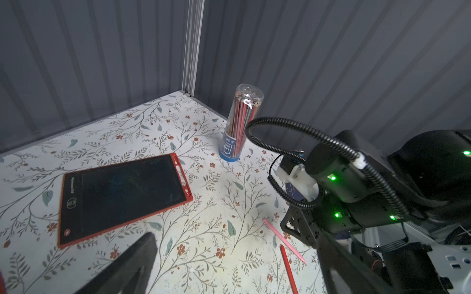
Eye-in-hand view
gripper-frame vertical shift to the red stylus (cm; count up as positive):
-26
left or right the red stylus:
right
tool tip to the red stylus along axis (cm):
17
